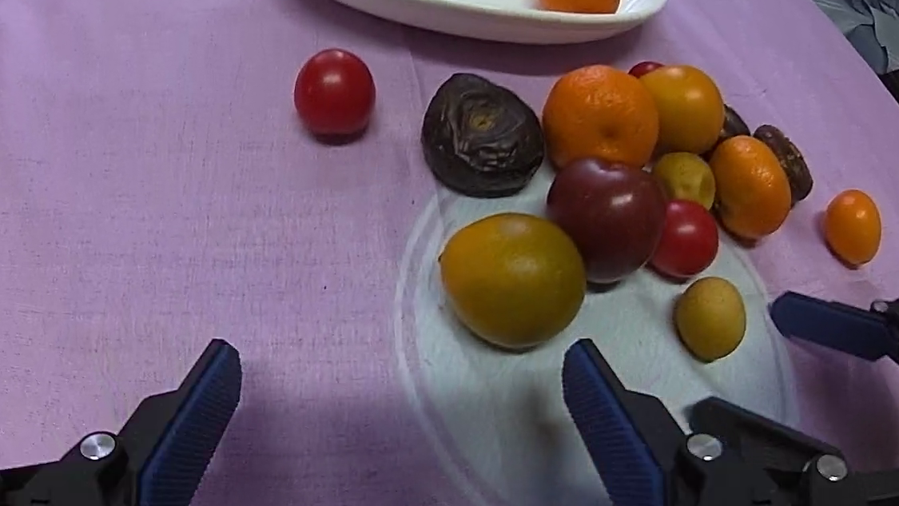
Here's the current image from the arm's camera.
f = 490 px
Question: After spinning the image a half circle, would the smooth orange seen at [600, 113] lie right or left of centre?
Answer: Left

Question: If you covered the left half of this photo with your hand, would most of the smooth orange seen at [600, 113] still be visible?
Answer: Yes

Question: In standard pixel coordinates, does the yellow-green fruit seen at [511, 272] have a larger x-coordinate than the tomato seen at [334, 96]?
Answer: Yes

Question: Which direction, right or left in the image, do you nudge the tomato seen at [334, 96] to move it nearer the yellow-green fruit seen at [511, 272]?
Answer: Right

